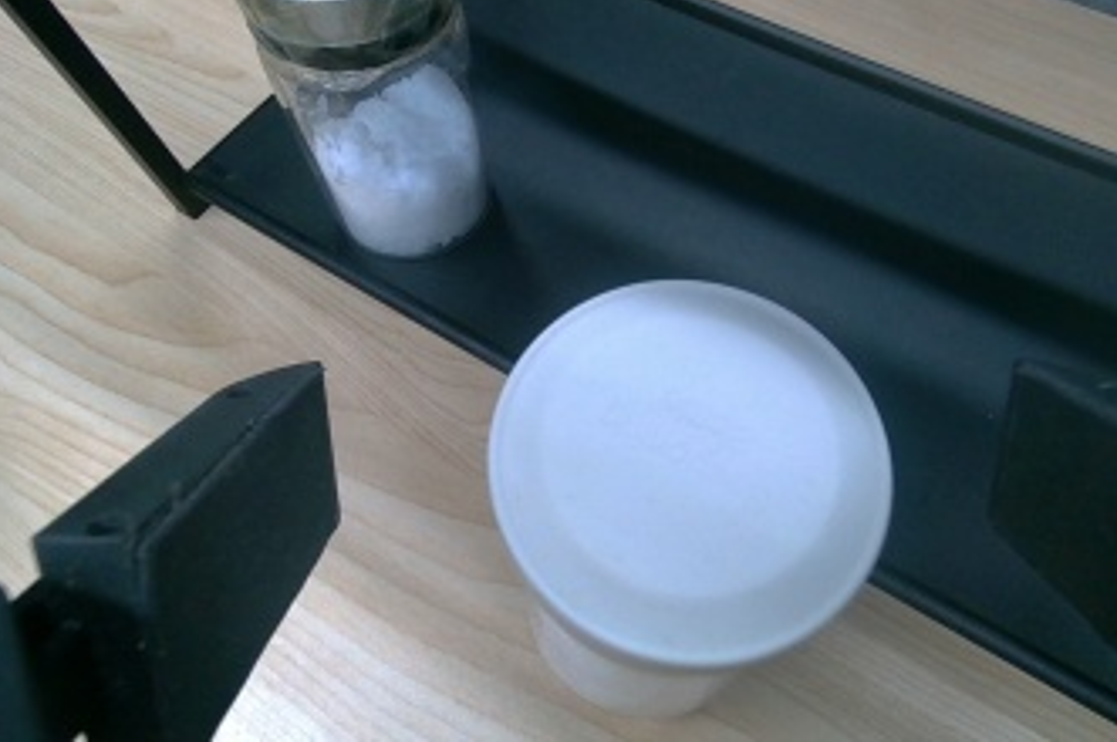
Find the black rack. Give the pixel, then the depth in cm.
(919, 187), 31.7 cm
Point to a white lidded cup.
(690, 480)
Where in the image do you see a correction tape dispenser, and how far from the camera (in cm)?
Not in the image.
